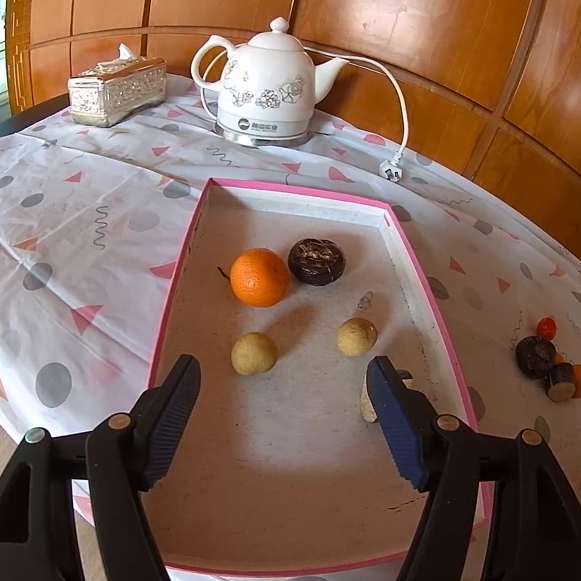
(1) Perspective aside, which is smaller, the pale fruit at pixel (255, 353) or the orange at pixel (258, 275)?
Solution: The pale fruit.
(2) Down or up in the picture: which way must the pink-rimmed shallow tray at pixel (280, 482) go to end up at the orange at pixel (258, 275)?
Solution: Up.
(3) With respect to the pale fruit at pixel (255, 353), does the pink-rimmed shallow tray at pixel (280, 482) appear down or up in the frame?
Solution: Down.
